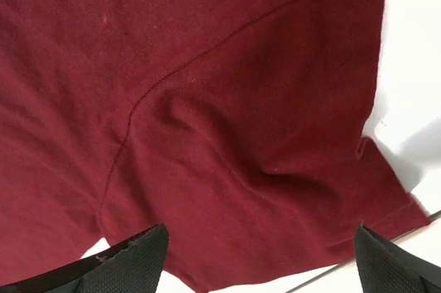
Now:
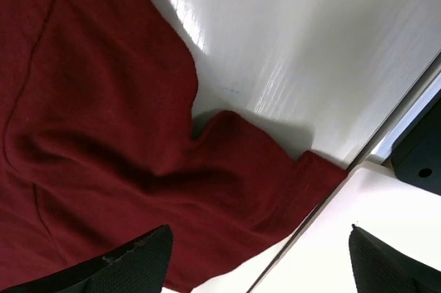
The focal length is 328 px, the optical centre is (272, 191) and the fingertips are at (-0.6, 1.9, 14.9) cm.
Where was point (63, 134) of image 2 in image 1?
[203, 105]
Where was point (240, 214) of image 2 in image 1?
[327, 231]
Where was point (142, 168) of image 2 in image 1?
[255, 160]
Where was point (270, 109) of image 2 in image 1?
[401, 149]
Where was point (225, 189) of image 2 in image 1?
[326, 204]
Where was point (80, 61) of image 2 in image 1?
[279, 50]
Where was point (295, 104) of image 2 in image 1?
[426, 152]
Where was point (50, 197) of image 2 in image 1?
[132, 158]
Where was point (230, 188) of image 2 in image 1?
[330, 205]
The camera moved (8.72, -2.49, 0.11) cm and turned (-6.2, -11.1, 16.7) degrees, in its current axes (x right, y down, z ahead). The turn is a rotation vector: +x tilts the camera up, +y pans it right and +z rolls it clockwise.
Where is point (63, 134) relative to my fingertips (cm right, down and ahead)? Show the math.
Same point in image 1: (203, 105)
Lens distortion: small
With the camera's turn undone = (203, 105) rotated by (6.2, 11.1, -16.7) degrees = (239, 84)
Parallax in x = 239 − 63 = 176 px
Pixels from centre = 239 − 272 = -33 px
Depth = (focal length × move right − pixels from centre × move ahead) / parallax = (328 × 8.72 − (-33) × 0.11) / 176 = (2860.16 − (-3.63)) / 176 = 2863.79 / 176 = 16.3 cm
Right of the camera ≈ -10.6 cm
Down from the camera ≈ -2.9 cm
From the fingertips = (right, down, depth) − fingertips = (-10.6, -2.9, 16.3) − (-0.6, 1.9, 14.9) = (-10.0, -4.8, 1.4) cm
Between the fingers? no
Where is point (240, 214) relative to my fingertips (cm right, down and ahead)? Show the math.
Same point in image 1: (327, 231)
Lens distortion: small
With the camera's turn undone = (327, 231) rotated by (6.2, 11.1, -16.7) degrees = (399, 169)
Parallax in x = 399 − 240 = 159 px
Pixels from centre = 399 − 272 = 127 px
Depth = (focal length × move right − pixels from centre × move ahead) / parallax = (328 × 8.72 − 127 × 0.11) / 159 = (2860.16 − 13.97) / 159 = 2846.19 / 159 = 17.9 cm
Right of the camera = (x − centre x) × depth / focal length = (240 − 272) × 17.9 / 328 = -1.7 cm
Down from the camera = (y − centre y) × depth / focal length = (214 − 191) × 17.9 / 328 = 1.3 cm
From the fingertips = (right, down, depth) − fingertips = (-1.7, 1.3, 17.9) − (-0.6, 1.9, 14.9) = (-1.1, -0.6, 3.0) cm
Between the fingers? no
